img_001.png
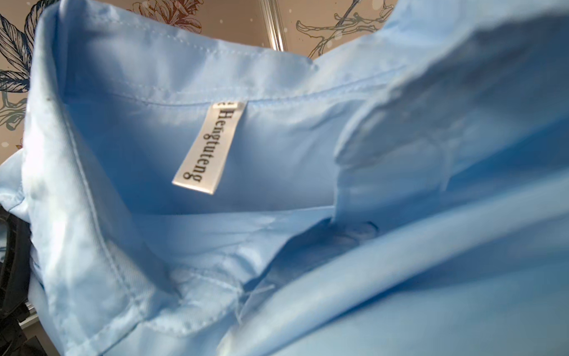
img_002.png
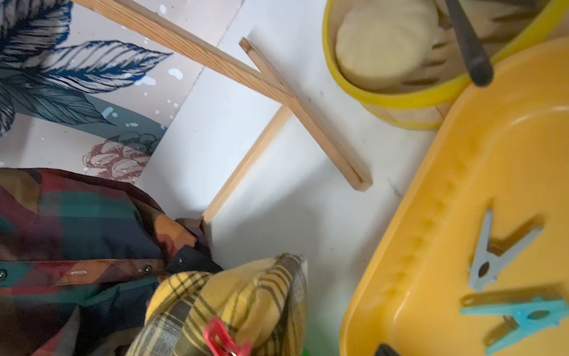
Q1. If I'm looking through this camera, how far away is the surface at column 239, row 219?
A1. The depth is 39.1 cm.

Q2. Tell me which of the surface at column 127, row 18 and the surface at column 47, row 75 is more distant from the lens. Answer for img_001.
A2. Looks like the surface at column 127, row 18.

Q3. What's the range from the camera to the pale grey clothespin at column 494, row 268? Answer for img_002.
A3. About 21.8 cm.

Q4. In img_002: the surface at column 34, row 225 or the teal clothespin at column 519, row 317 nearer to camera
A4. The teal clothespin at column 519, row 317, I think.

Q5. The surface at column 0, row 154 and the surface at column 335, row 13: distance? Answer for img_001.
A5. roughly 85.0 cm

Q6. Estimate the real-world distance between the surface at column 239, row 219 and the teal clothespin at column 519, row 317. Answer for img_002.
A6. The distance is about 28.7 cm.

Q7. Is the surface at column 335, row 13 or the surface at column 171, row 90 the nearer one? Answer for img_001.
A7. Going with the surface at column 171, row 90.

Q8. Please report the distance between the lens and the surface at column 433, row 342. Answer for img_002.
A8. 23.8 cm or so.

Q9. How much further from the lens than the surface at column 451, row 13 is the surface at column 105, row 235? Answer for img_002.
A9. That's about 15.4 cm.

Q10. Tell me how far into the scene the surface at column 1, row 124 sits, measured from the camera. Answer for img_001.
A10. Close to 50.9 cm.

